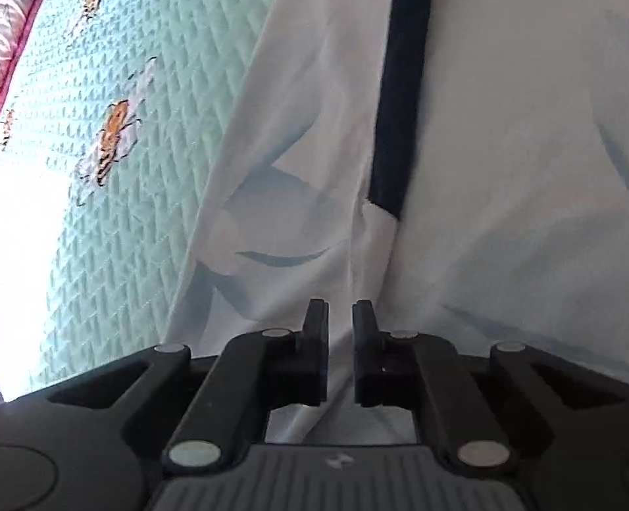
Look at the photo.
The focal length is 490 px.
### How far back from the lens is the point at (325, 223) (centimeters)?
22.8 cm

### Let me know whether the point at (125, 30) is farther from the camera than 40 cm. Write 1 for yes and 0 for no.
1

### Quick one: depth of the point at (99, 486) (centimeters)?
5.1 cm

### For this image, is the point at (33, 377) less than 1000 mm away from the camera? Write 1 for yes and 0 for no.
1

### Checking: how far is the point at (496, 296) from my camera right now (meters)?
0.167 m

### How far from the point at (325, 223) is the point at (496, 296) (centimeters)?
9.1 cm

